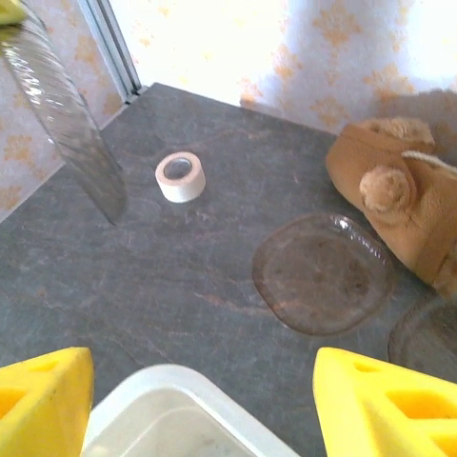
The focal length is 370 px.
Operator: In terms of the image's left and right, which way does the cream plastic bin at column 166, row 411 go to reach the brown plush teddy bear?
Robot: Right.
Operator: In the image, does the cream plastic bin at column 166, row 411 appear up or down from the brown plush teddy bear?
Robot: Down.
